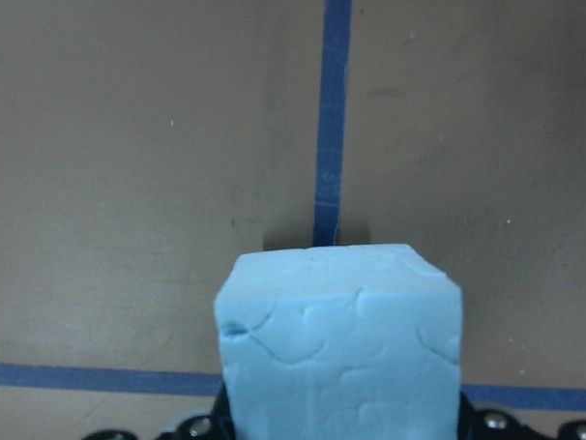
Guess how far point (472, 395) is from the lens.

Approximately 18.3 cm.

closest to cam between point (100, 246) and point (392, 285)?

Point (392, 285).

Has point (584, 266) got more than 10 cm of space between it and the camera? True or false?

True.

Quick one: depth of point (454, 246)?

Approximately 17.4 cm.

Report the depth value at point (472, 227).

Approximately 17.3 cm.

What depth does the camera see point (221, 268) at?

Approximately 17.7 cm.

